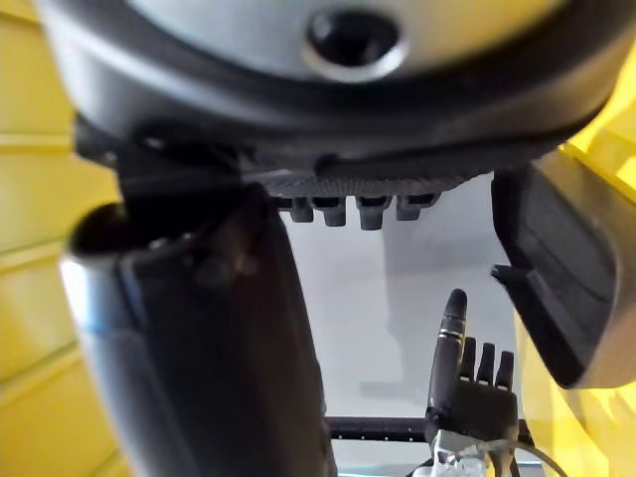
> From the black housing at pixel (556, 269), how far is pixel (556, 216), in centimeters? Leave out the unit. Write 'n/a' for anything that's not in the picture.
2.2
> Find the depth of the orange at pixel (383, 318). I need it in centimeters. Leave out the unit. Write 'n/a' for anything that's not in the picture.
n/a
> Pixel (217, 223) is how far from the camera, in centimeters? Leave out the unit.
5.2
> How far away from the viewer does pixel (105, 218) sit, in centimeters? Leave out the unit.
5.4
